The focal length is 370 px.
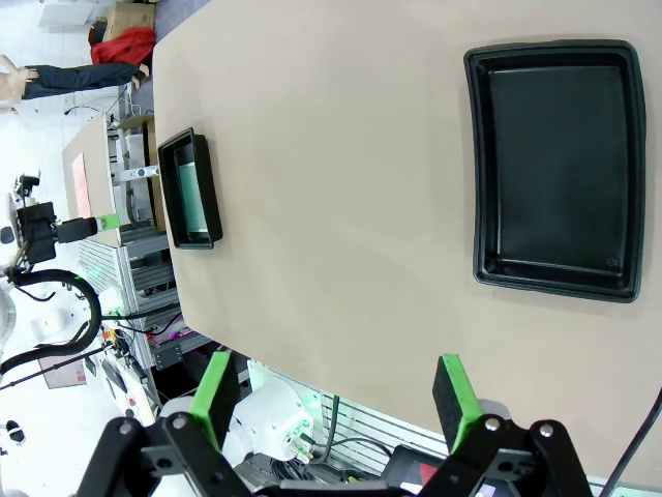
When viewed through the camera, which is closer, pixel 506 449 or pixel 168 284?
pixel 506 449

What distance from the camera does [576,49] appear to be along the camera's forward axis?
0.633ft

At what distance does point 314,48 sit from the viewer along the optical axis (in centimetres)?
37.0

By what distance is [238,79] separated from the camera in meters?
0.462

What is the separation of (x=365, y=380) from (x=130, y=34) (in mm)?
2725

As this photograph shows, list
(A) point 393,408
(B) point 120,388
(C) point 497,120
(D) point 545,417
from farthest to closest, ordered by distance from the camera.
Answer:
(B) point 120,388 > (A) point 393,408 > (D) point 545,417 > (C) point 497,120

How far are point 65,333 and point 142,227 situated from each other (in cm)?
88.9

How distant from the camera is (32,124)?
2.105 m

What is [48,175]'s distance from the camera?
2.285 metres

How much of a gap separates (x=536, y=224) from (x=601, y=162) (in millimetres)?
77

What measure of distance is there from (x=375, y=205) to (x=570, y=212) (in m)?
0.191

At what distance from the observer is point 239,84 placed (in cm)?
46.4

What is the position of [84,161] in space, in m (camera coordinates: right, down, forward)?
(-1.246, -0.489, 1.535)

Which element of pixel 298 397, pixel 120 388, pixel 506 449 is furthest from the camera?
pixel 120 388

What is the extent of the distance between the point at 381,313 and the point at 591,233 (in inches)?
9.23

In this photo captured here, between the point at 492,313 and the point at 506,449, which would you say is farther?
the point at 492,313

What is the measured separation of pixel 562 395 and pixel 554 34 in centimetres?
31.6

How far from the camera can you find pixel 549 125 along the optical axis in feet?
0.802

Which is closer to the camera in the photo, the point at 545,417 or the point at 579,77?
the point at 579,77

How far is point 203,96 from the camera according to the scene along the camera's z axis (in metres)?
0.523

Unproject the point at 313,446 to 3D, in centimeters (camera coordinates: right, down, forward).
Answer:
(-3.6, 40.9, 73.1)

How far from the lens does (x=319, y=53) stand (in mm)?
369

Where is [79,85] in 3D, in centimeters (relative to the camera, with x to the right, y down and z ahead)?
(-180.6, -123.7, 200.9)
